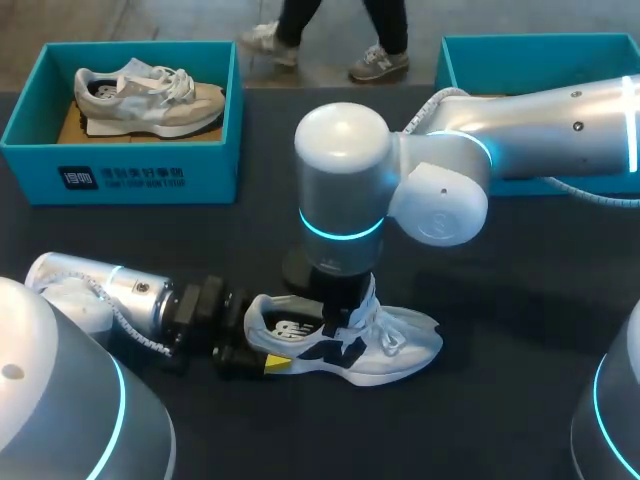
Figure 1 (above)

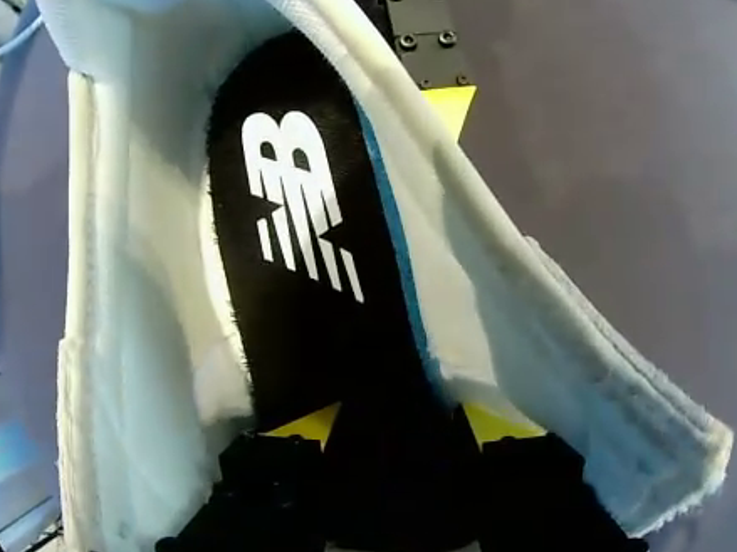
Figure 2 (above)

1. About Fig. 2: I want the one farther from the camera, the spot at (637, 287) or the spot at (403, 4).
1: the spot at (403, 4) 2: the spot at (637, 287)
2
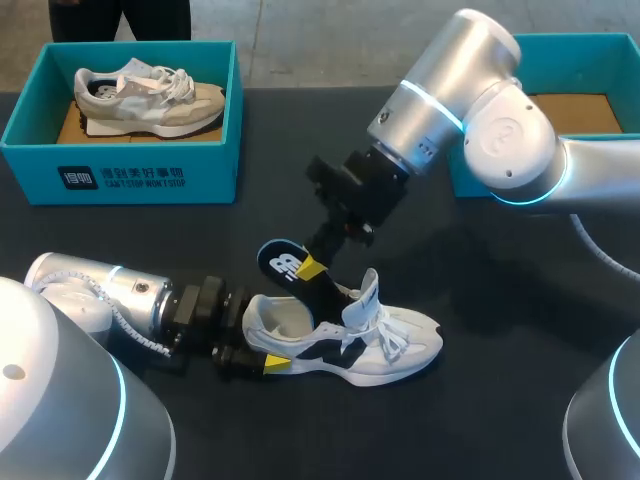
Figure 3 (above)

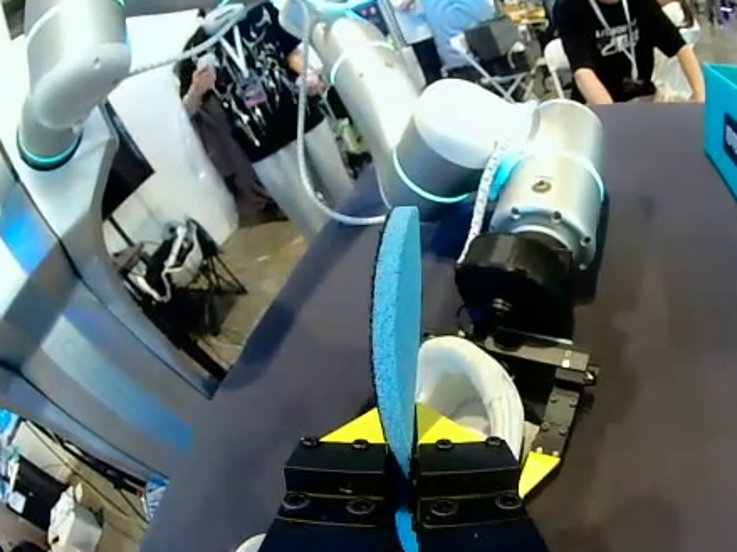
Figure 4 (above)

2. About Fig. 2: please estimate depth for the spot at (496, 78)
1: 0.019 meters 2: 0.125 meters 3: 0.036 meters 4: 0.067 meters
2
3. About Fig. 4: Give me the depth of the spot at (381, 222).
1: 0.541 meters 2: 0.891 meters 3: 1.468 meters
1
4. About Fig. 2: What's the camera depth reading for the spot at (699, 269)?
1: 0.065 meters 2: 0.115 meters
2
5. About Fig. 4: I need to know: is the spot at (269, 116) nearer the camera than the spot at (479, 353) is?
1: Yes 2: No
2
